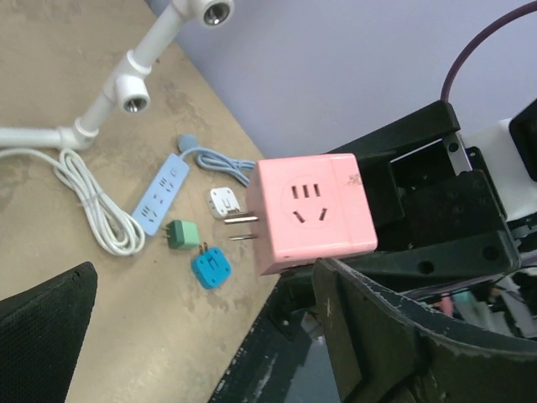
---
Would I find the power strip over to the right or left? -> left
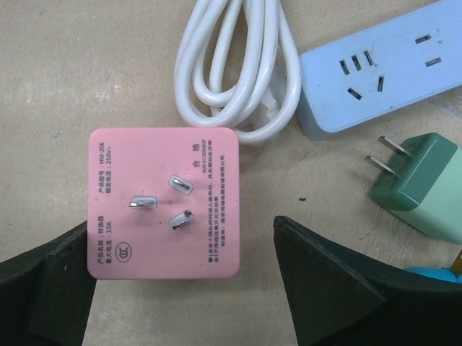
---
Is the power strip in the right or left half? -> right
